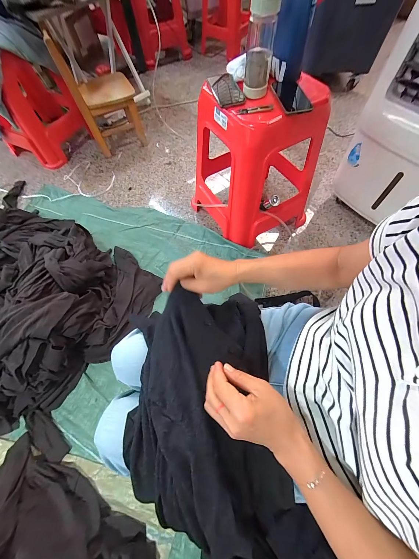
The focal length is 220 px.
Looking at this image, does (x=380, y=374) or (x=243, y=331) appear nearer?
(x=380, y=374)

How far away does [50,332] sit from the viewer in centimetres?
65.3

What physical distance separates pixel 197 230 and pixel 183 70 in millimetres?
1439

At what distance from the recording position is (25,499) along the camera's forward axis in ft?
1.95

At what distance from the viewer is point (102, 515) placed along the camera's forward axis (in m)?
0.60

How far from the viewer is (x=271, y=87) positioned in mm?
641

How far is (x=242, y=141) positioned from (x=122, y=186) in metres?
0.78

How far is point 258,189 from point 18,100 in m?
1.22

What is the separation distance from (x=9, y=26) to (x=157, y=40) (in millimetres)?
959

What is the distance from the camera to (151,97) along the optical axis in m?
1.45

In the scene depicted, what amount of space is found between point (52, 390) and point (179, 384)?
2.053ft

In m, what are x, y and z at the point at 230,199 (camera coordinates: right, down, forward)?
(0.079, -0.296, 0.825)

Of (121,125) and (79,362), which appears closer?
(79,362)

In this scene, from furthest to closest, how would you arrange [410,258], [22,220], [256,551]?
[22,220]
[256,551]
[410,258]

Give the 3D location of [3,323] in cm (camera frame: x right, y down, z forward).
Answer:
(-60.2, 13.0, 65.0)

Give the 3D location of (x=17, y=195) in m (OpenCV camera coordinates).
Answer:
(-0.976, -0.427, 1.127)

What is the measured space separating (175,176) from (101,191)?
15.66 inches

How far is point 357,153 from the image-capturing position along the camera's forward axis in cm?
85.1

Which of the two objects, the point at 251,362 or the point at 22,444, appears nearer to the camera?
the point at 251,362

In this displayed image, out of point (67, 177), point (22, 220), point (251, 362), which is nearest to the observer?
point (251, 362)

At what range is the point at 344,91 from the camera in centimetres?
156.7

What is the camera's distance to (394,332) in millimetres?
236

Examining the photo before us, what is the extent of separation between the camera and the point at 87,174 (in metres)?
1.21
